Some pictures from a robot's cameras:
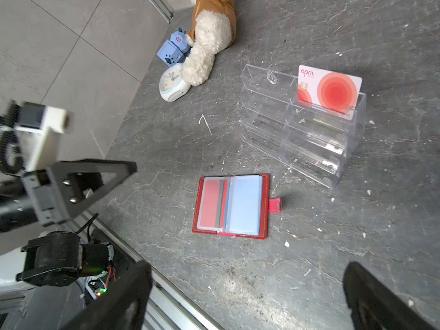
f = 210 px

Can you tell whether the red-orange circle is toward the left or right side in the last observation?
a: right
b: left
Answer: a: right
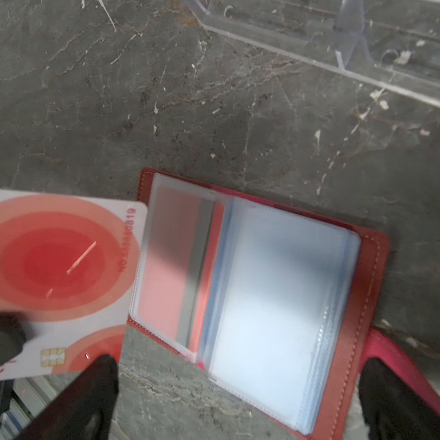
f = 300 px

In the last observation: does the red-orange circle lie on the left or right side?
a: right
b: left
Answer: b: left
